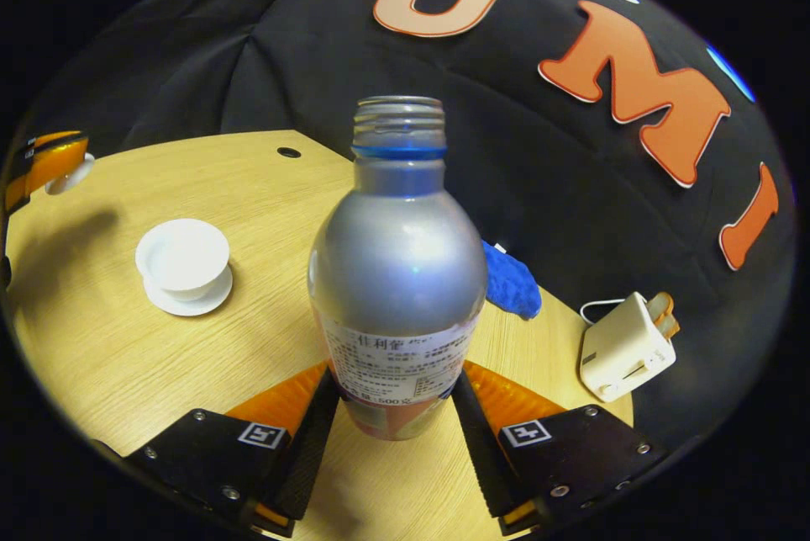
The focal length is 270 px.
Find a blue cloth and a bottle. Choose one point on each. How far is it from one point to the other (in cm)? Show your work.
Blue cloth: pixel (513, 295), depth: about 41.7 cm
Bottle: pixel (398, 259), depth: about 7.2 cm
Offset in the image plane: about 22.2 cm
Depth offset = 41.7 - 7.2 = 34.5 cm
Distance = sqrt(offset in the image plane^2 + depth offset^2) = sqrt(22.2^2 + 34.5^2) = 41.0 cm
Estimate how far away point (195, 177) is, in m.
0.351
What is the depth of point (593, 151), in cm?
33.9
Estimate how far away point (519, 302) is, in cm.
41.3
